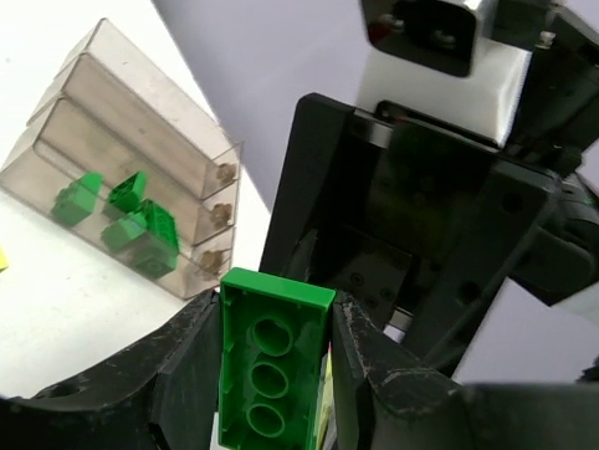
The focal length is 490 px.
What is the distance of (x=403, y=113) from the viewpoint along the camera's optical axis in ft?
0.626

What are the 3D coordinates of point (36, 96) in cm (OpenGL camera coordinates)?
(-26.6, 13.0, -49.3)

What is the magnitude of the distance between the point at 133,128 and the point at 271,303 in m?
0.514

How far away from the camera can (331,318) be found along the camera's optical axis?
0.131 metres

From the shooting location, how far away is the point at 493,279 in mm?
165

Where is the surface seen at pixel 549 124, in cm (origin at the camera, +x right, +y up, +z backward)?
(11.4, 4.5, -22.3)

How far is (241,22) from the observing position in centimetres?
79.6

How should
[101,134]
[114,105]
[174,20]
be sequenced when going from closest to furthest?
[101,134] < [114,105] < [174,20]

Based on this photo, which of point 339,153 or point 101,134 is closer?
point 339,153

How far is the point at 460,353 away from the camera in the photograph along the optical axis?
196 millimetres

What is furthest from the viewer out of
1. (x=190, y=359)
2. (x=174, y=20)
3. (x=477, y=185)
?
(x=174, y=20)

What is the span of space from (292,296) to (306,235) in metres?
0.061

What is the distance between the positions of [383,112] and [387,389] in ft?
0.465

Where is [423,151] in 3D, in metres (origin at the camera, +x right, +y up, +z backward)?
(0.045, 0.027, -0.181)

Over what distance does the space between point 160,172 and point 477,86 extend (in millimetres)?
488

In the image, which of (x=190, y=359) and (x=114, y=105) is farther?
(x=114, y=105)

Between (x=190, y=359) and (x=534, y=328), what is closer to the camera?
(x=190, y=359)

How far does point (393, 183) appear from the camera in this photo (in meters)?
0.191

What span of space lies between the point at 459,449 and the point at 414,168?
15.3cm

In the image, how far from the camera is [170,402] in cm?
8.3

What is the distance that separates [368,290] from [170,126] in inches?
20.02

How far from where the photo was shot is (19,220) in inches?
16.44

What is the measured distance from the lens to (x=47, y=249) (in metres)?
0.429
